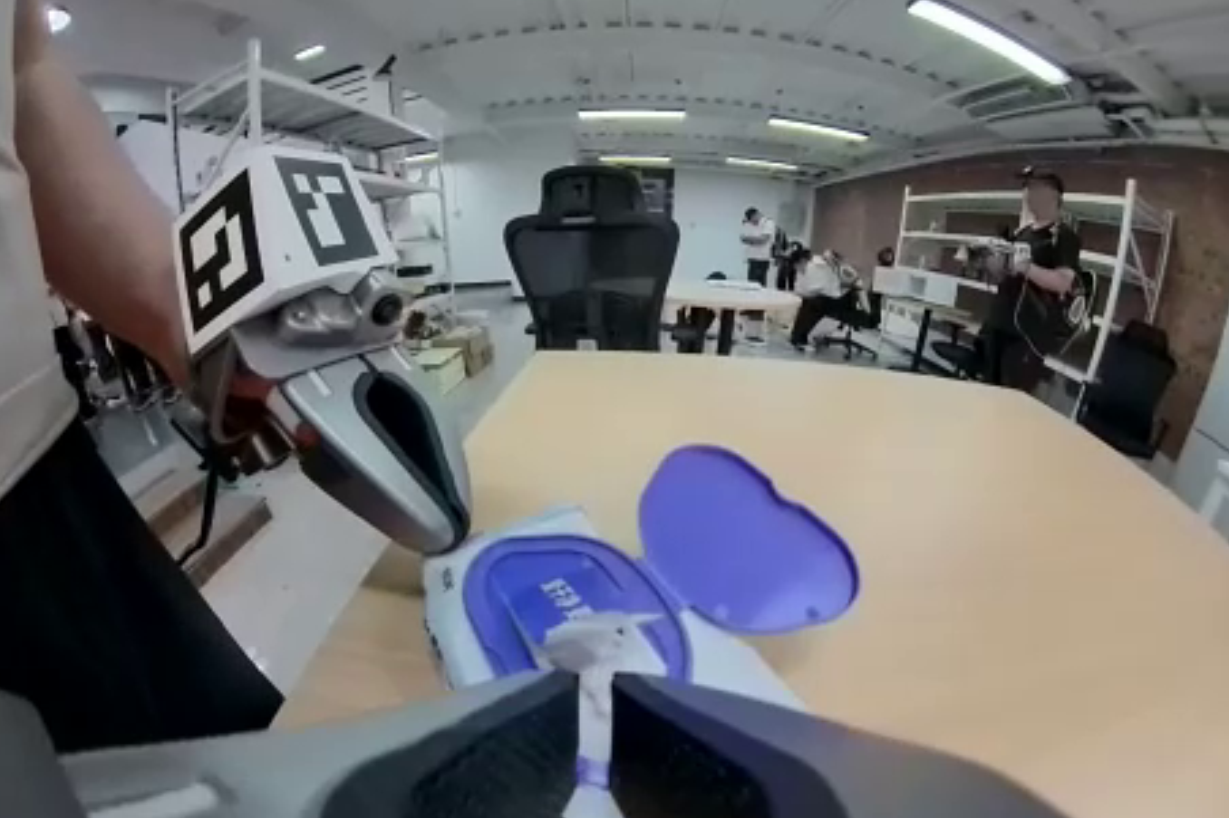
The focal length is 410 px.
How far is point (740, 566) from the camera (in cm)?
17.9
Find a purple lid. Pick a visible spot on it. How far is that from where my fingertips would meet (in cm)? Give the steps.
Where the fingertips would meet: pixel (565, 663), depth ≈ 10.7 cm
Purple lid: pixel (740, 553), depth ≈ 18.3 cm
Ahead = object depth − fingertip depth = 18.3 − 10.7 = 7.6 cm
Right of the fingertips ≈ 7.7 cm
Down from the fingertips ≈ -1.5 cm
Total distance = √(ahead² + right² + down²) = √(7.6² + 7.7² + (-1.5)²) = 10.9 cm
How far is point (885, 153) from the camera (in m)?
4.163
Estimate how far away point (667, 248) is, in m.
1.106
